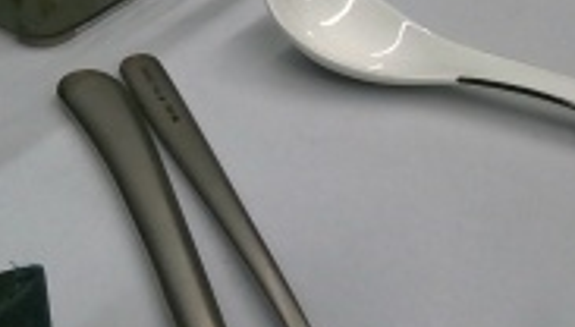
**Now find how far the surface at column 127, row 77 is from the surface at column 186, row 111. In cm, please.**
2.5

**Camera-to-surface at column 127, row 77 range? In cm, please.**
21.5

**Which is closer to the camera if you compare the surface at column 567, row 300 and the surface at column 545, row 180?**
surface at column 567, row 300

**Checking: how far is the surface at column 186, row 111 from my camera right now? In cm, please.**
20.3

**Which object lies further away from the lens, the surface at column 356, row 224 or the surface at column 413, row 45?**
surface at column 413, row 45

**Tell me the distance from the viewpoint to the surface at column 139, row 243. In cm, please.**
17.0

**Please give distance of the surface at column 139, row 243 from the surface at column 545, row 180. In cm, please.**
11.4

